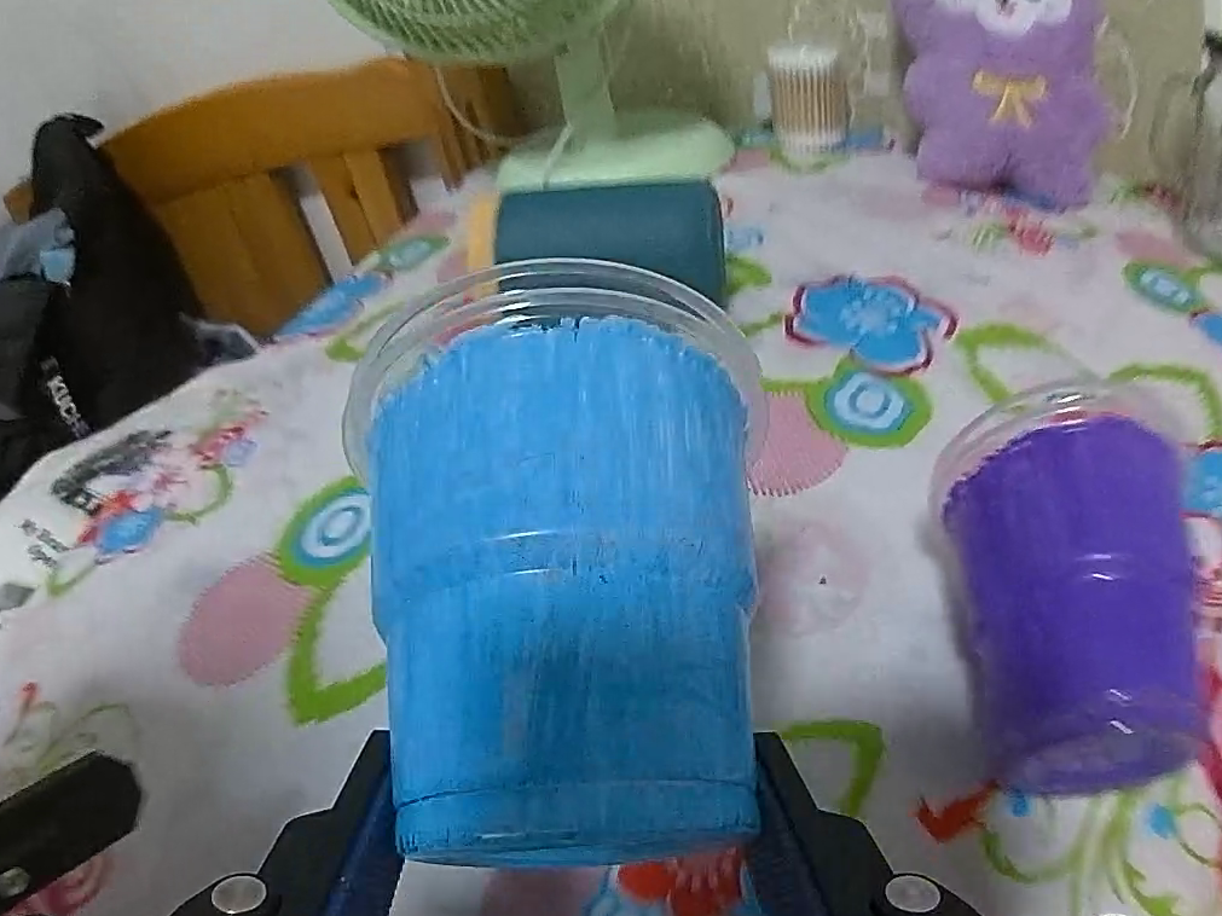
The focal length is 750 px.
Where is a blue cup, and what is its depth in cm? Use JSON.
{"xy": [549, 429], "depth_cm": 9.9}
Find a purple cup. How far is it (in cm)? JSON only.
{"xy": [1059, 494], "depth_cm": 13.8}
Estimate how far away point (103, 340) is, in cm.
74.1
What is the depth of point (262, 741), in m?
0.213
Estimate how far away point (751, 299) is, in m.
0.326
